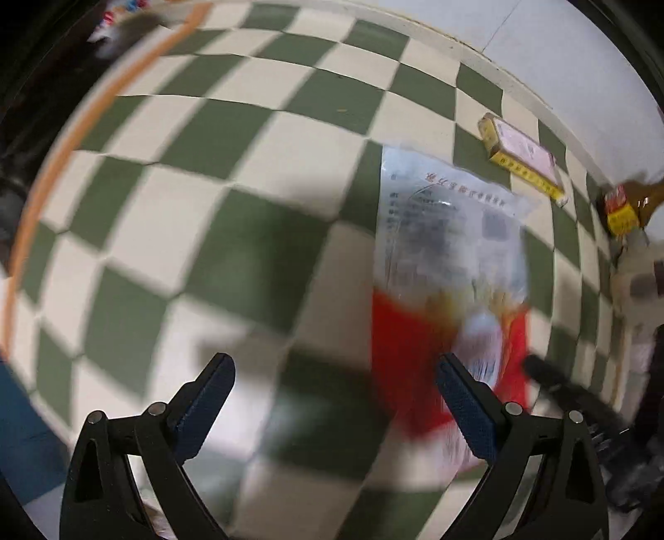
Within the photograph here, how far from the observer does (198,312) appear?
145mm

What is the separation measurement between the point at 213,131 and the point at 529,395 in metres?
0.374

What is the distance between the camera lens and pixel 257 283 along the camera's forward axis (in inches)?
6.09

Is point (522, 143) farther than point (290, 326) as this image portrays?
Yes

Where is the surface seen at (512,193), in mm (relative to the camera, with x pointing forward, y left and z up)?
(214, -197, 96)

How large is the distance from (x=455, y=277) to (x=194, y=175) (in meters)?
0.215

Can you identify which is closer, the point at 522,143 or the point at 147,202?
the point at 147,202

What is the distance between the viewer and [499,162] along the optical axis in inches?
8.53

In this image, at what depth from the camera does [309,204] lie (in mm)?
171

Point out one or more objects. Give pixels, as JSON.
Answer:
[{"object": "white wall", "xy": [560, 54]}, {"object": "yellow label", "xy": [623, 222]}, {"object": "orange border strip", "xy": [54, 162]}]

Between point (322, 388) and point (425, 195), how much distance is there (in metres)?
0.163

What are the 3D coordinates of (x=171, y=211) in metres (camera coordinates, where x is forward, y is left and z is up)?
(0.153, 0.117, 0.051)

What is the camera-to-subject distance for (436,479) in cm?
14.6

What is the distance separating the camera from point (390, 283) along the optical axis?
0.555 feet

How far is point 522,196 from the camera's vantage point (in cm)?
21.8

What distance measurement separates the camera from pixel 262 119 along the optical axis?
0.588 feet

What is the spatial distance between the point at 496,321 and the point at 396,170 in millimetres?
149

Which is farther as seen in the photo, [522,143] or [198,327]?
[522,143]
